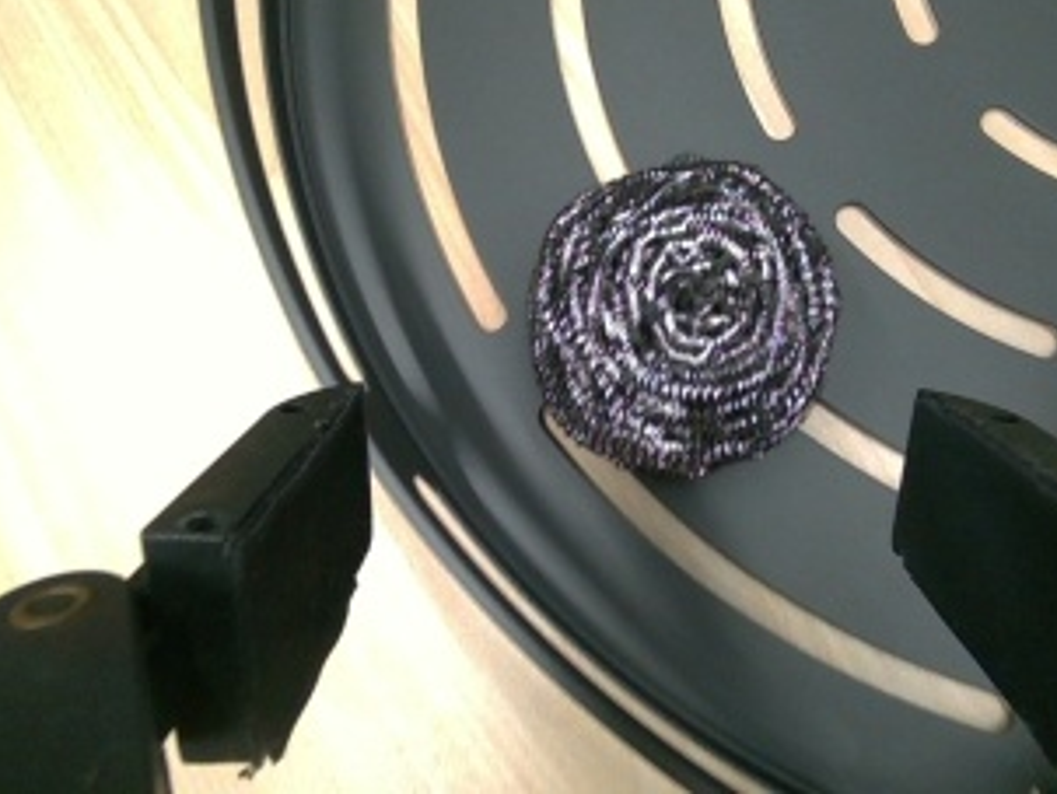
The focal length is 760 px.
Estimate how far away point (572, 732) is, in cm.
16.7
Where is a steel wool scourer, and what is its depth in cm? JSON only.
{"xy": [684, 316], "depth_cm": 13.4}
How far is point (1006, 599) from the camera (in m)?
0.078
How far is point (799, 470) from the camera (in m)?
0.169
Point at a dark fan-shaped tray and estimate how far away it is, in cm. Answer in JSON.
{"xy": [1048, 99], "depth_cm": 17.4}
